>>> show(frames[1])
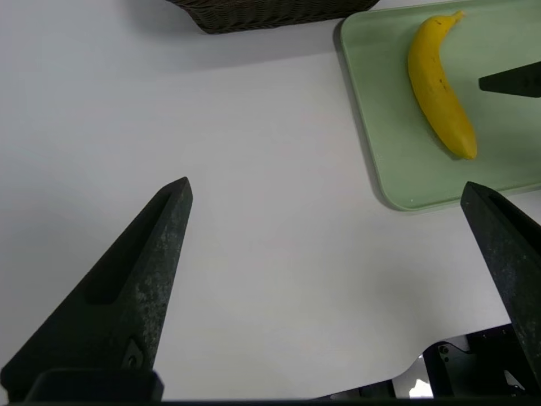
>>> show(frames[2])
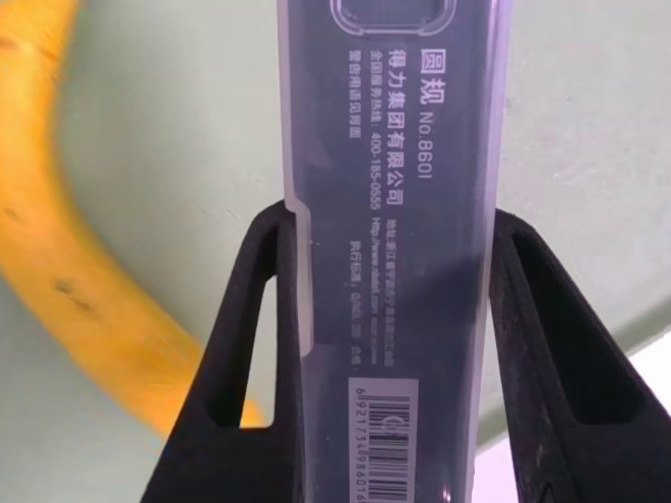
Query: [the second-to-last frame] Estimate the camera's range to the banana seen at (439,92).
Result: 15.9 inches
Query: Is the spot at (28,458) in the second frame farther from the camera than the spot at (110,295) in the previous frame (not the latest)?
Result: yes
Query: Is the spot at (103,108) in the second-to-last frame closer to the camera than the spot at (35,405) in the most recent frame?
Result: no
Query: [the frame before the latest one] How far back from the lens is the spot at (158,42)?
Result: 18.5 inches
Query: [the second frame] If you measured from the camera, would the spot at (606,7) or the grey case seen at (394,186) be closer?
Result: the grey case seen at (394,186)
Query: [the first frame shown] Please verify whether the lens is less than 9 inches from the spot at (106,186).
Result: no
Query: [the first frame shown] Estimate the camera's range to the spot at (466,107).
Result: 17.3 inches
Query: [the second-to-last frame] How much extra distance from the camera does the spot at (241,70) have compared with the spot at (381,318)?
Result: 3.1 inches
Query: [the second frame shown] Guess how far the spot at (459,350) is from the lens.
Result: 5.8 inches
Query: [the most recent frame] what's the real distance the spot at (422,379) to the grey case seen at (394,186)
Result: 1.8 inches
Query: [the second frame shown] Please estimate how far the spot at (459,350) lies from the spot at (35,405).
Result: 7.3 inches
